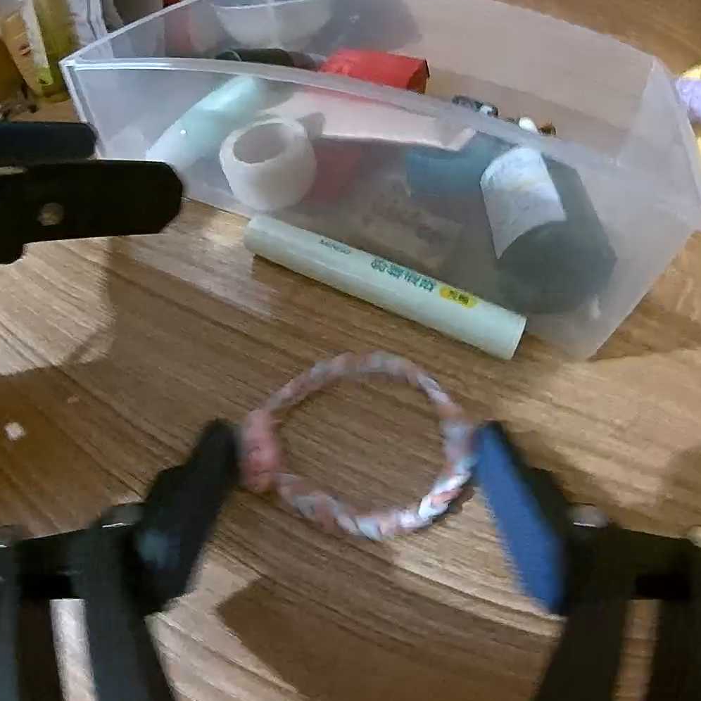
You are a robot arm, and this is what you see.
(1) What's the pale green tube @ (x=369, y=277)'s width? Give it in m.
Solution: 0.015 m
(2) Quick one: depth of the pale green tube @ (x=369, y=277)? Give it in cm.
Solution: 14.4 cm
